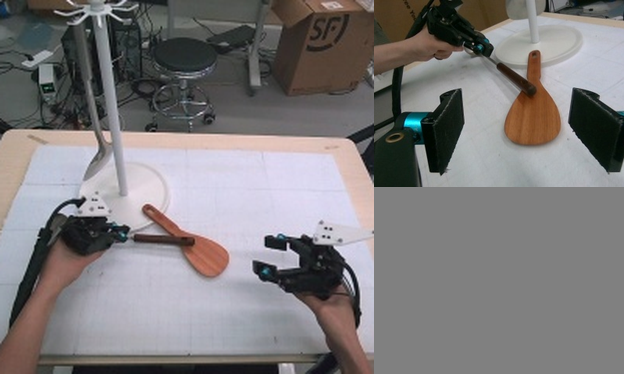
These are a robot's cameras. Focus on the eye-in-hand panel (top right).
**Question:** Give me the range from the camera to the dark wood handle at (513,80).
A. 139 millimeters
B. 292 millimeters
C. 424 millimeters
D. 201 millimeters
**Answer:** B

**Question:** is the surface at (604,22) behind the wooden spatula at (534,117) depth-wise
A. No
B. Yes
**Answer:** B

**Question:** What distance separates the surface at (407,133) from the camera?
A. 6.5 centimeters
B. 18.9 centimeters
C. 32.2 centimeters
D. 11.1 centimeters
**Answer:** A

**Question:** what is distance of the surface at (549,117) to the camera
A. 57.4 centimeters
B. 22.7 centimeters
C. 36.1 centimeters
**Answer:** B

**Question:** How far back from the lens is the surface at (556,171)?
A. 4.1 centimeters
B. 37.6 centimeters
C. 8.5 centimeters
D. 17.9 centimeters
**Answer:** D

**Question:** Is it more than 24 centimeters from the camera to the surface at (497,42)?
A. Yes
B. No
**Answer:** A

